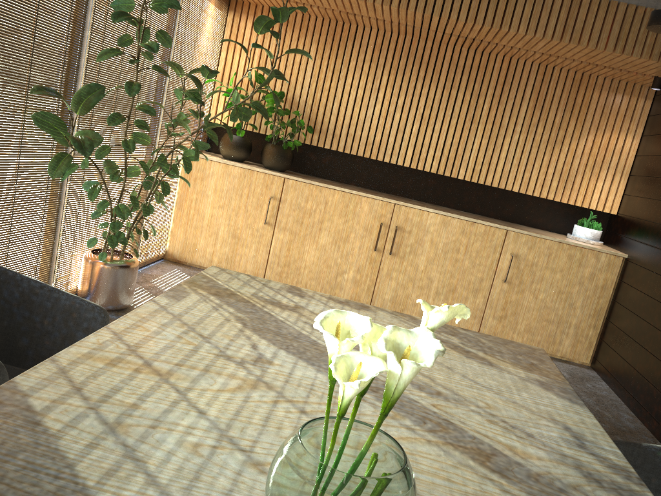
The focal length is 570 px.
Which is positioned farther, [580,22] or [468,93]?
[468,93]

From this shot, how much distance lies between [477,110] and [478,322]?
7.83 ft

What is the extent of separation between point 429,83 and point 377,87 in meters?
0.64

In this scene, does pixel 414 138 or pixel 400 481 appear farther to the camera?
pixel 414 138

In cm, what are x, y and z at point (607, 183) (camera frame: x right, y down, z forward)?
(313, -72, 645)

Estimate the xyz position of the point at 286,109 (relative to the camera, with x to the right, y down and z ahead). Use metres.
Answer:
(-0.51, -1.59, 6.57)

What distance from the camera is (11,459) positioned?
1205 millimetres

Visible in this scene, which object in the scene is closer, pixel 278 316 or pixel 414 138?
pixel 278 316

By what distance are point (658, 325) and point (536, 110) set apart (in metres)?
2.70

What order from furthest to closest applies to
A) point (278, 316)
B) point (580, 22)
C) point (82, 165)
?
point (580, 22)
point (82, 165)
point (278, 316)

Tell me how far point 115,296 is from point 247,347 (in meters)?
2.90

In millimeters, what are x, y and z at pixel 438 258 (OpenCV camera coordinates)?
(1172, 115, 6205)

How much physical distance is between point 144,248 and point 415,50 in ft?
12.1

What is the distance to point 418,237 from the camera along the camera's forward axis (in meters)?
6.20

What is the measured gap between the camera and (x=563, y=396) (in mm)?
2335

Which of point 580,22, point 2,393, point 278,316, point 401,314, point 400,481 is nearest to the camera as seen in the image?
point 400,481

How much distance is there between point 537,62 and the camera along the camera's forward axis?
6.30 m

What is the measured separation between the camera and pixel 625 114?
20.8 ft

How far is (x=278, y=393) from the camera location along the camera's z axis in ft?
5.86

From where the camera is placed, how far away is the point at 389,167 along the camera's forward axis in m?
6.92

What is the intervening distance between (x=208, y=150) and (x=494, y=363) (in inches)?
212

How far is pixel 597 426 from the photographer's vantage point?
2.10 metres

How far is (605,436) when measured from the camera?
203 cm
